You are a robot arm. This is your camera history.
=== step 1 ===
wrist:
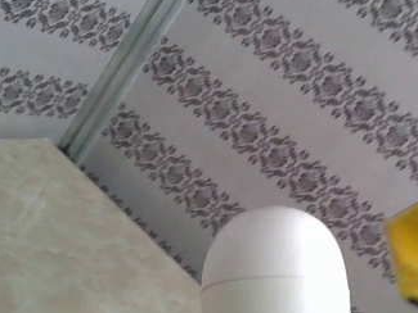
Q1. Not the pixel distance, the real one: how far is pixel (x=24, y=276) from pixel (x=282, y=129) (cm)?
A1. 40.2 cm

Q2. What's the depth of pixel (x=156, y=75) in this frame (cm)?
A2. 85.2 cm

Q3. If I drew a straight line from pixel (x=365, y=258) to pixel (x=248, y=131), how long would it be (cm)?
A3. 25.9 cm

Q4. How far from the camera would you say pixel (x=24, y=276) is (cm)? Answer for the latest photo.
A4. 54.8 cm

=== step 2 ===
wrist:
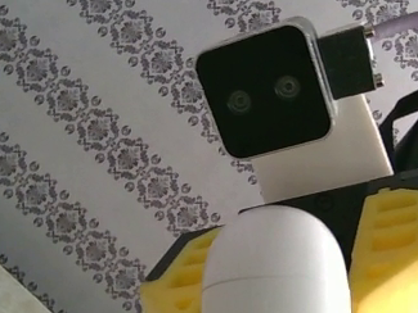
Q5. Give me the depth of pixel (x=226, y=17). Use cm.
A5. 71.6 cm

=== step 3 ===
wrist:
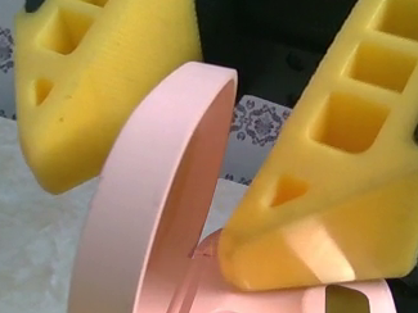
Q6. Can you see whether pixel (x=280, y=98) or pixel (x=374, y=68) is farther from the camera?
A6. pixel (x=280, y=98)

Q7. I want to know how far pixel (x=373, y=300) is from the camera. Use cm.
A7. 8.7 cm

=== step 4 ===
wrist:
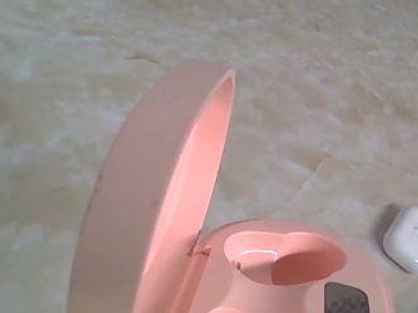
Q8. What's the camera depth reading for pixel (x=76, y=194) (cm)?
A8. 34.4 cm

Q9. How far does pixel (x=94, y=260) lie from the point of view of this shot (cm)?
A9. 6.5 cm

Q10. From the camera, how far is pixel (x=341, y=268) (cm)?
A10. 9.8 cm

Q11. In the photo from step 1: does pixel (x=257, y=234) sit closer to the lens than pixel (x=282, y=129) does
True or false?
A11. true

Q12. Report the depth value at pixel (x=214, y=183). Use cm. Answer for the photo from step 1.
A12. 80.8 cm

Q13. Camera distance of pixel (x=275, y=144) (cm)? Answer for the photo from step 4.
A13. 43.2 cm

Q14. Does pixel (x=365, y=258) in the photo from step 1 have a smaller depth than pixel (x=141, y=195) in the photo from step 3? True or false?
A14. false

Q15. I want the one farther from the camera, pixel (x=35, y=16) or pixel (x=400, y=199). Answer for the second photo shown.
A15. pixel (x=35, y=16)

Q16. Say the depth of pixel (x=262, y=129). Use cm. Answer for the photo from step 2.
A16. 18.4 cm

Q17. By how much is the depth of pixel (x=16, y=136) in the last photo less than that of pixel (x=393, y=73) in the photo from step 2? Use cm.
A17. 32.7 cm

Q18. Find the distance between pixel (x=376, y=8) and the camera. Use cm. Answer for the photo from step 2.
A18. 68.6 cm

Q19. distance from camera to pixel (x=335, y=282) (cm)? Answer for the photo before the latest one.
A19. 9.0 cm

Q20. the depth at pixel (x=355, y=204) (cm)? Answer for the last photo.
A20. 41.4 cm

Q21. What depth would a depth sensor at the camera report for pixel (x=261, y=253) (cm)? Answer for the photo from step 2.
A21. 6.8 cm

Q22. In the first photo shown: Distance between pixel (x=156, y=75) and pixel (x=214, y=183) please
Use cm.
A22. 20.3 cm

